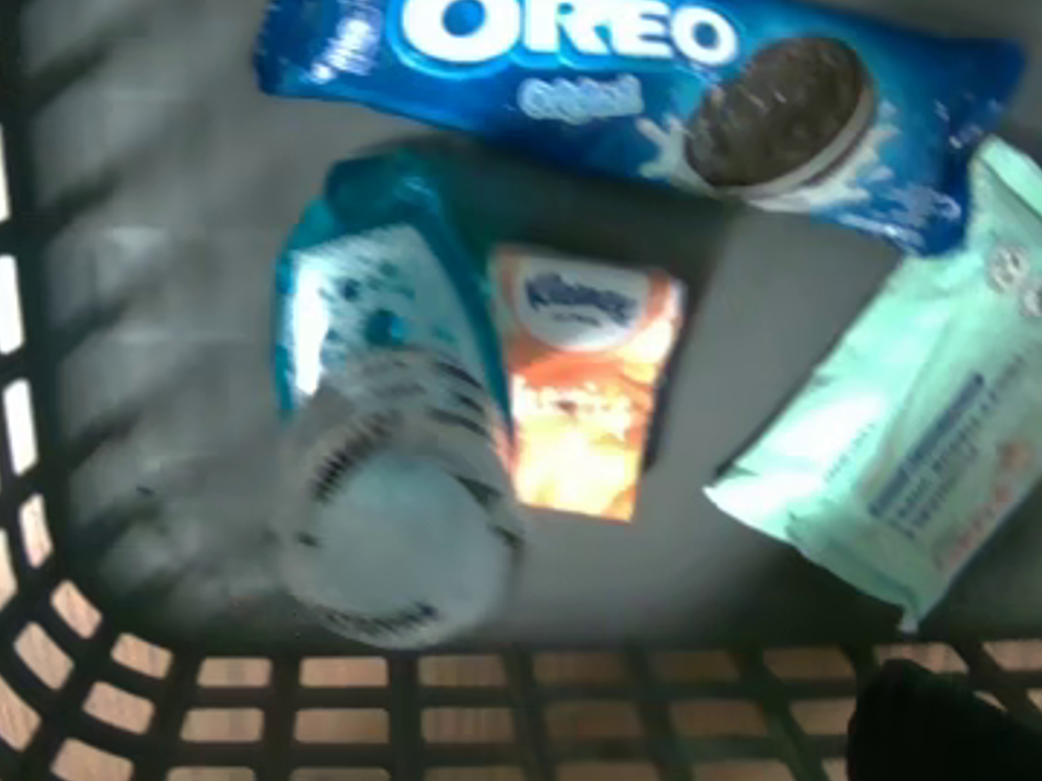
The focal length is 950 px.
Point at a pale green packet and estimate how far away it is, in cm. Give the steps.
Pixel: (1002, 335)
Edges: (860, 321), (1039, 474)
Size in pixels = √((1039 − 860)² + (474 − 321)²) = 235 px
True size ≈ 6.9 cm
Depth = focal length × true size ÷ size in pixels = 950 × 6.9 ÷ 235 = 27.9 cm
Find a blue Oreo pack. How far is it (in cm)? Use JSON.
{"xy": [581, 50], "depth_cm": 24.3}
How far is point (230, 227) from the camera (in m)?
0.276
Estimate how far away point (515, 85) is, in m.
0.245
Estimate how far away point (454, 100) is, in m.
0.246
